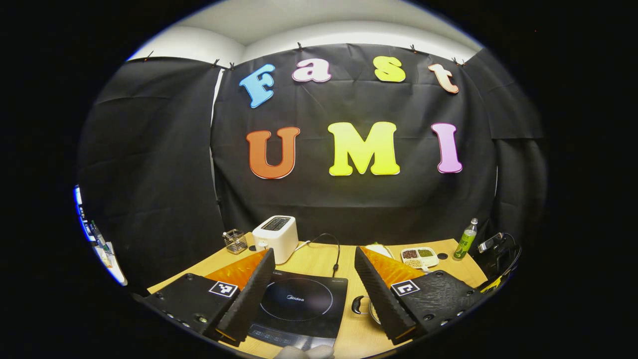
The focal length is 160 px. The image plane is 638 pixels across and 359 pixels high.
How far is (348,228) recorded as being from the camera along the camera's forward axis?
739 mm

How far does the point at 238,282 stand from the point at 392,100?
899 millimetres

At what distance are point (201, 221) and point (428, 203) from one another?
1.22 metres

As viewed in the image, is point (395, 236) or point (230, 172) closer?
point (395, 236)

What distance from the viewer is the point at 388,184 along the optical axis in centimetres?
69.5

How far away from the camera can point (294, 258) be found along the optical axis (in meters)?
0.57

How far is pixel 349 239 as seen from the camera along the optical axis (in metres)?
0.74

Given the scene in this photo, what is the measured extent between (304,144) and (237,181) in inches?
17.17

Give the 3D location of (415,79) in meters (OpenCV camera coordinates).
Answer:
(0.550, -0.666, 0.587)

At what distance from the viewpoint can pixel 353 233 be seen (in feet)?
2.42

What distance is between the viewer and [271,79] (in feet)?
2.34

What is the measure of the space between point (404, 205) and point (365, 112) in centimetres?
54.3

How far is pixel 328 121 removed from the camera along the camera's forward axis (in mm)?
710

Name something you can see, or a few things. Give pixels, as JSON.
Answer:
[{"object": "induction cooktop", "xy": [303, 305]}]

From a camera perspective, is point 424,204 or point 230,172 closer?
point 424,204

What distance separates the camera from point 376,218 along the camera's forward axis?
71.1 cm

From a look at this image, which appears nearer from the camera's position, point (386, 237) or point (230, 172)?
point (386, 237)

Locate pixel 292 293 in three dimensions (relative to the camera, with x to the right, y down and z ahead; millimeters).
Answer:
(-70, 337, 325)
